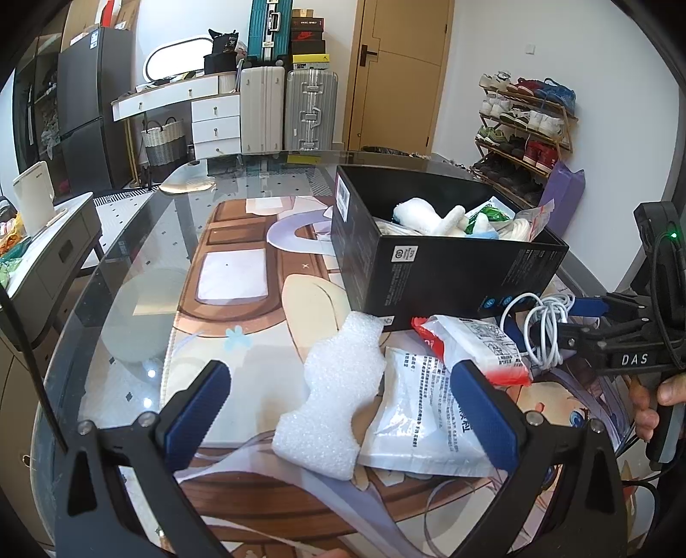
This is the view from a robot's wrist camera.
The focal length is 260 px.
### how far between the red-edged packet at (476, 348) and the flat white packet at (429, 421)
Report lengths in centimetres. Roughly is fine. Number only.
5

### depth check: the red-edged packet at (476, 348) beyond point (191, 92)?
no

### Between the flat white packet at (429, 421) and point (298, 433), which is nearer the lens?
point (298, 433)

